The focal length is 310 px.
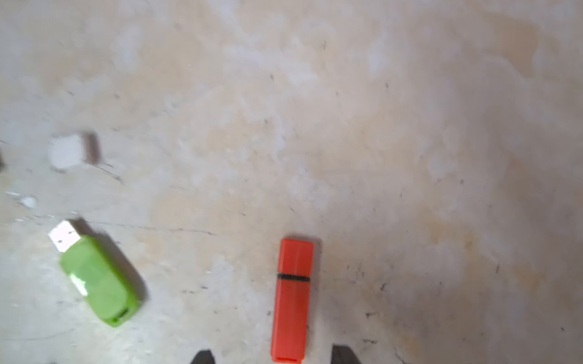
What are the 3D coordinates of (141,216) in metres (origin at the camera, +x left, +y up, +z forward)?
(0.080, -0.017, 0.157)

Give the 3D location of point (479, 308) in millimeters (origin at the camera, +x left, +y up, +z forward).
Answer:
(-99, -64, 168)

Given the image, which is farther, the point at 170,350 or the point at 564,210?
the point at 564,210

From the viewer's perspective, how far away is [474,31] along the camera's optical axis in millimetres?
189

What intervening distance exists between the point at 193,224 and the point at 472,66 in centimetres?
17.7

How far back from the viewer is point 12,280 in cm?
14.6

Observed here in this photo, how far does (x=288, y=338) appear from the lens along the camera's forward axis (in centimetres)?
14.8

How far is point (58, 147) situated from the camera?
151 mm

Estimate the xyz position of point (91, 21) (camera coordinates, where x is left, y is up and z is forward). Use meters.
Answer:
(0.112, 0.083, 0.168)

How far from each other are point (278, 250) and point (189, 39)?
4.71 inches

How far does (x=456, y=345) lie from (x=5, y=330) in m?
0.234

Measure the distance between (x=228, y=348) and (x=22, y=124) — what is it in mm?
157

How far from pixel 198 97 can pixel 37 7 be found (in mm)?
102

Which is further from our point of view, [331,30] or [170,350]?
[331,30]

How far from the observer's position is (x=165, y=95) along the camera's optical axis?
0.167m

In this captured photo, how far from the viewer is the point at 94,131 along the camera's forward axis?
0.160 metres

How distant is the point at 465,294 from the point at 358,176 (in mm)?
82

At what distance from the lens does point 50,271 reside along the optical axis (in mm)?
149

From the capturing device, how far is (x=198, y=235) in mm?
159

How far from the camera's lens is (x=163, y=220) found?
0.519ft

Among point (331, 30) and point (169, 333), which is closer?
point (169, 333)
